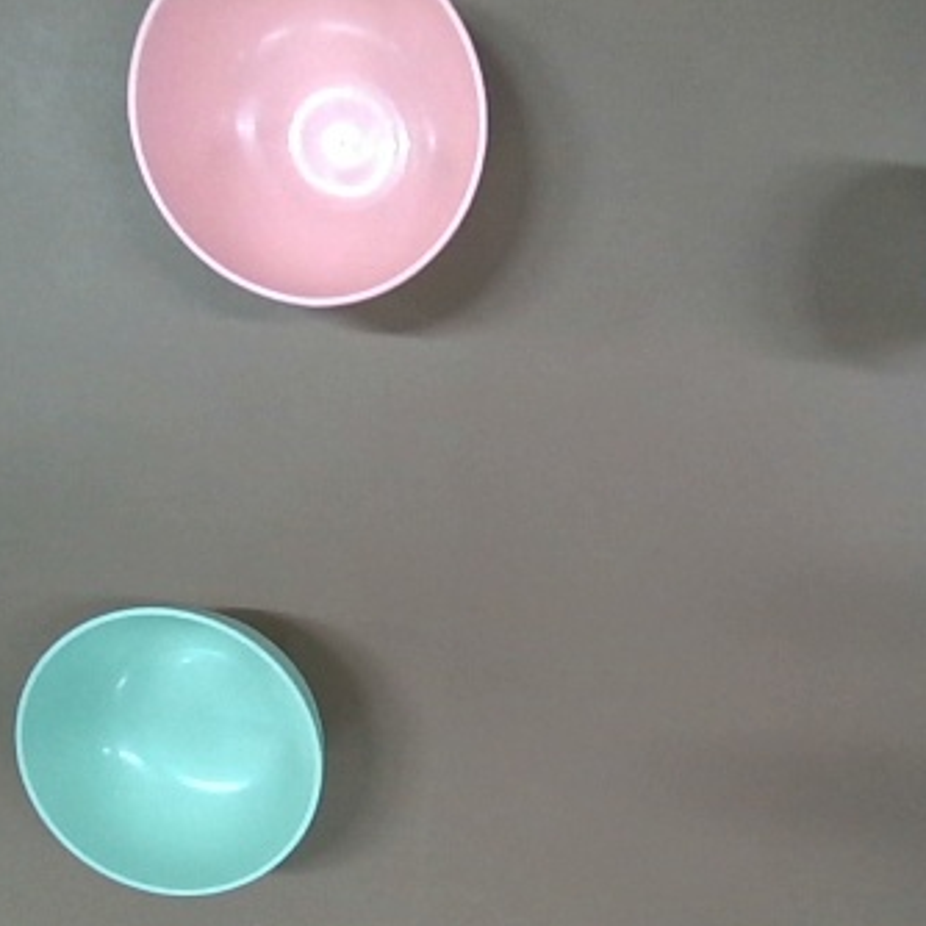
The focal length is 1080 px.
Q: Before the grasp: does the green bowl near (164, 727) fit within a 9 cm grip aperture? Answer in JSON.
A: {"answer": false}
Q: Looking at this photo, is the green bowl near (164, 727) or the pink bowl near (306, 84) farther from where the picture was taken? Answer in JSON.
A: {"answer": "green bowl"}
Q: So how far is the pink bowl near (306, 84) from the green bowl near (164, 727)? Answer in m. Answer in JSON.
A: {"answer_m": 0.297}
